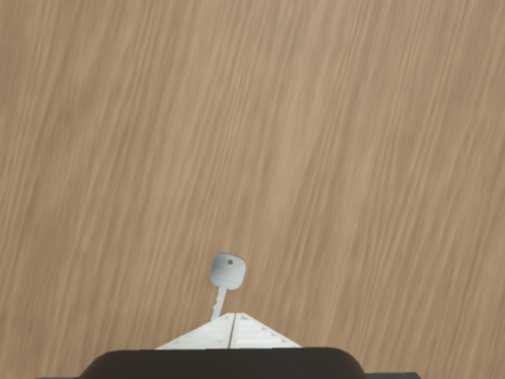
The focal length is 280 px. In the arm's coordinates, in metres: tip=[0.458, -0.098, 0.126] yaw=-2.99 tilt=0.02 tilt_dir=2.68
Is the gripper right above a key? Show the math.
Key: at (226, 276)
Where the gripper would land: (239, 276)
Gap right in the picture ≈ -0.011 m
Gap up in the picture ≈ 0.000 m
Picture right, in the arm's axes = (cos(yaw), sin(yaw)) = (cos(-2.99), sin(-2.99)) = (-0.989, -0.151)
Picture up, in the arm's axes = (-sin(yaw), cos(yaw)) = (0.151, -0.989)
Move = gap right × picture right + gap up × picture up = -0.011 × (-0.989, -0.151) + 0.000 × (0.151, -0.989) = (0.011, 0.002) m
Target = tip + move = (0.458, -0.098) + (0.011, 0.002) = (0.469, -0.096) m
Length of the move = √(0.011² + 0.002²) = 0.011 m
Lined up (within 0.02 m)? 0.011 < 0.02, so yes
